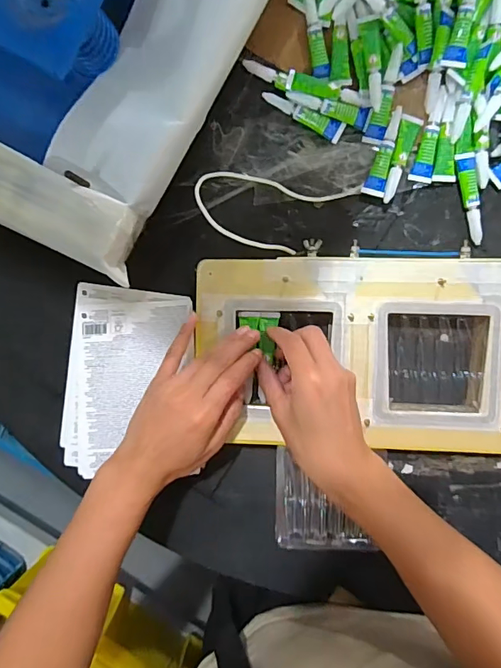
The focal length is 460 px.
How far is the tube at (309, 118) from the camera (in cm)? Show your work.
Opposite edges: (262, 98), (342, 134)
True size: about 8.3 cm
Size in pixels = sqrt((342 - 262)^2 + (134 - 98)^2) = 88 px
Depth = focal length * true size / size in pixels = 460 * 8.3 / 88 = 43.4 cm
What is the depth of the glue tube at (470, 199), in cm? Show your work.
Opposite edges: (464, 153), (475, 246)
True size: about 8.6 cm
Size in pixels = sqrt((475 - 464)^2 + (246 - 153)^2) = 94 px
Depth = focal length * true size / size in pixels = 460 * 8.6 / 94 = 42.1 cm
